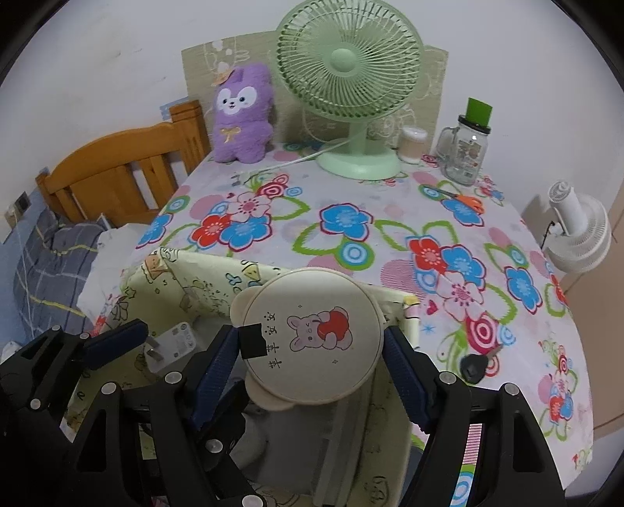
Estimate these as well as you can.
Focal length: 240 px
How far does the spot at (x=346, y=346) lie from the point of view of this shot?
That's 11.0cm.
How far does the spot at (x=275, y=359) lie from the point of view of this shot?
That's 10.9cm.
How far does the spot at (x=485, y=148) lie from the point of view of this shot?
That's 34.0cm.
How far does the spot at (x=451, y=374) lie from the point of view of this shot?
That's 7.1cm.
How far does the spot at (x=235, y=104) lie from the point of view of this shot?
That's 37.7cm.
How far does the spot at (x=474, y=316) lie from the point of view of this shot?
That's 22.5cm.
